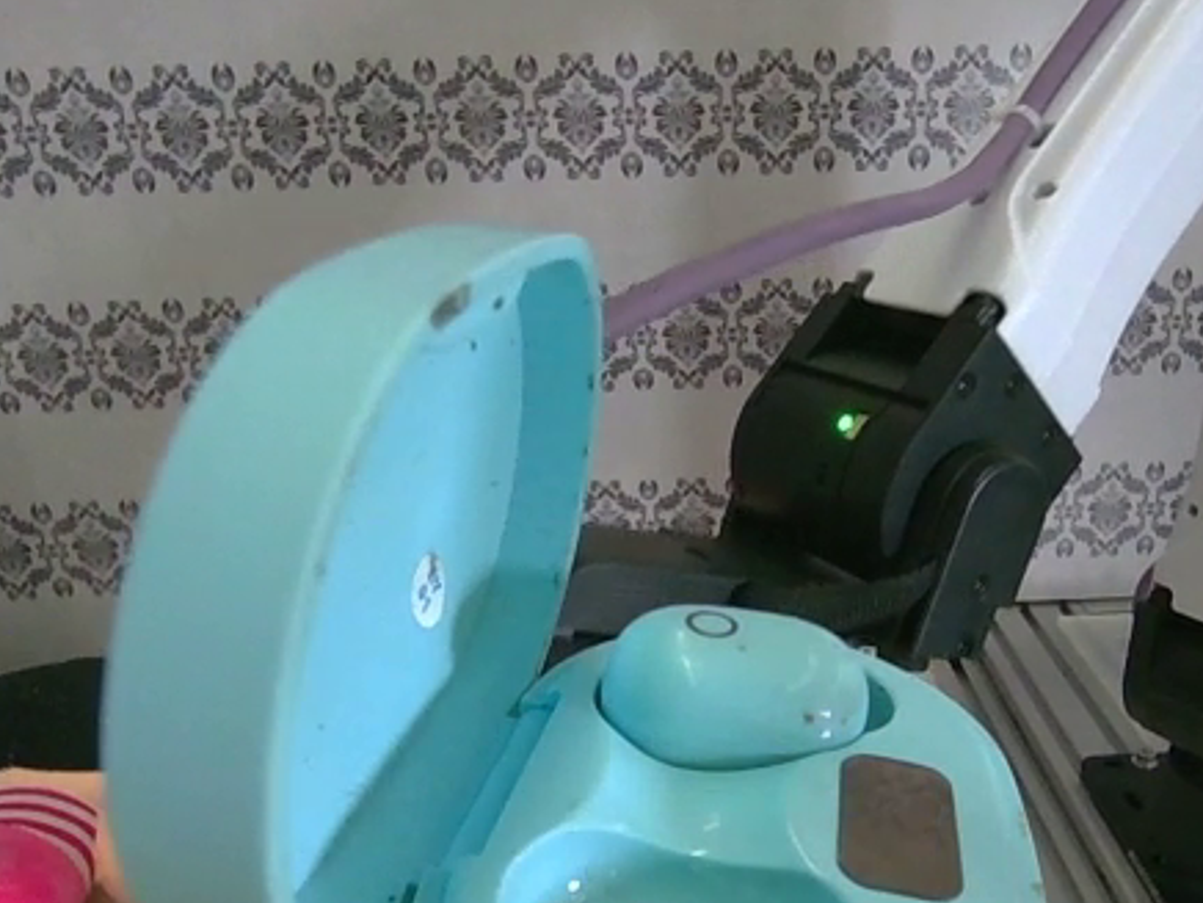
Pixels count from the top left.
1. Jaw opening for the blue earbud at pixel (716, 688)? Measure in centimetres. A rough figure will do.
2
